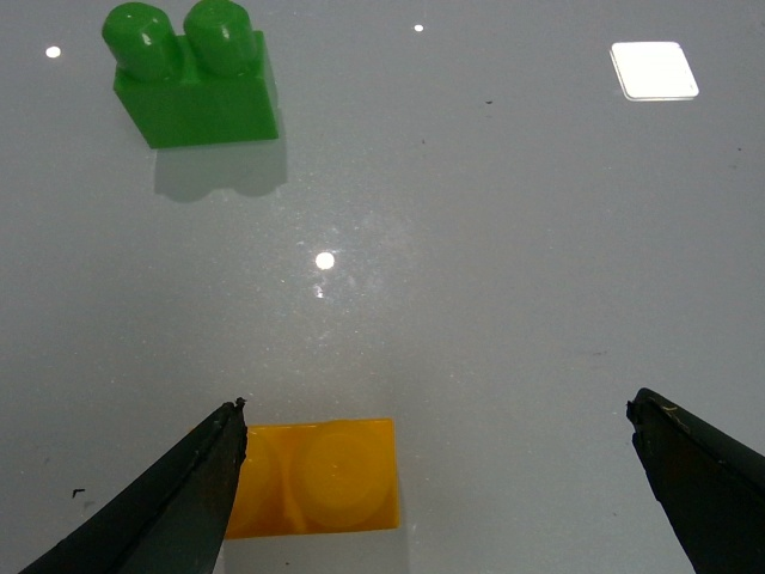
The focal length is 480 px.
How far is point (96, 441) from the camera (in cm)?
18.2
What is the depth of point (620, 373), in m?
0.197
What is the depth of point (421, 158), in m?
0.241
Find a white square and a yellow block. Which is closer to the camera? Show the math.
White square: pixel (654, 72), depth ≈ 26.9 cm
Yellow block: pixel (323, 477), depth ≈ 11.9 cm
Depths: 11.9 < 26.9
Closer to the camera: yellow block
